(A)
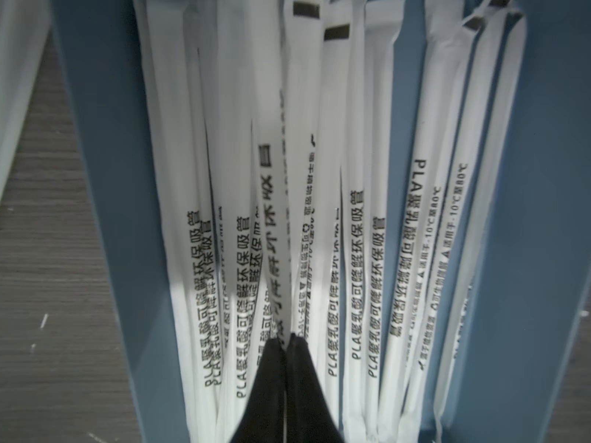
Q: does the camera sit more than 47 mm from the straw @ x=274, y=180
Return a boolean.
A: True
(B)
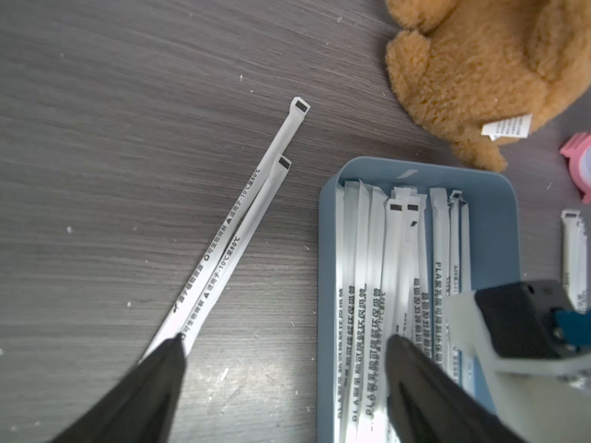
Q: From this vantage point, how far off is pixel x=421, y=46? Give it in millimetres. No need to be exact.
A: 210 mm, roughly.
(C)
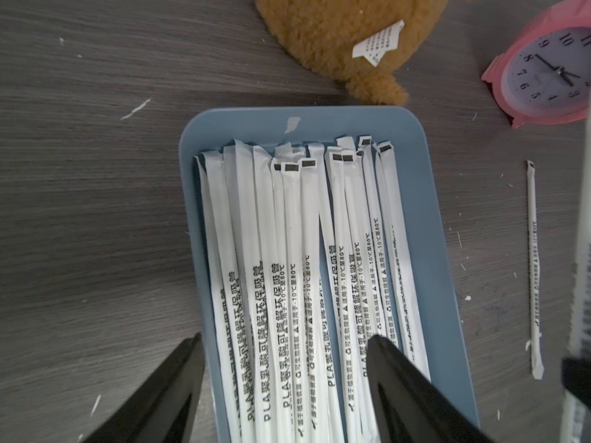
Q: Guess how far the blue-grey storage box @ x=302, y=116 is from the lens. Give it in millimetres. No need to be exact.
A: That's 172 mm.
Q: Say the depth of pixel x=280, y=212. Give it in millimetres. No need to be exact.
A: Close to 184 mm.
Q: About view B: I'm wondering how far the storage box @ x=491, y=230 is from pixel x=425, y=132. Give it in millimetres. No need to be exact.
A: Estimated: 107 mm.
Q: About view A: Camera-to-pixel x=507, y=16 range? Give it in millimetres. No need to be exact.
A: Somewhere near 107 mm.
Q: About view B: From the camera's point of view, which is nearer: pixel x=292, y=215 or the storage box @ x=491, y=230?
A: Pixel x=292, y=215 is nearer.
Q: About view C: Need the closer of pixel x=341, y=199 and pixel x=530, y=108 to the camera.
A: Pixel x=341, y=199 is closest.
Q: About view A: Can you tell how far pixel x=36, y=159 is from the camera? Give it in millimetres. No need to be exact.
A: That's 103 mm.
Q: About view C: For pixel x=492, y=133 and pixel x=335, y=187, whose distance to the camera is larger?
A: Pixel x=492, y=133 is more distant.
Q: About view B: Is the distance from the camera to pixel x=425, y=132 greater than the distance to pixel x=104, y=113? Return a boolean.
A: True
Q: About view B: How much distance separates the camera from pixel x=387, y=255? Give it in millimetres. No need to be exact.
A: Roughly 220 mm from the viewpoint.
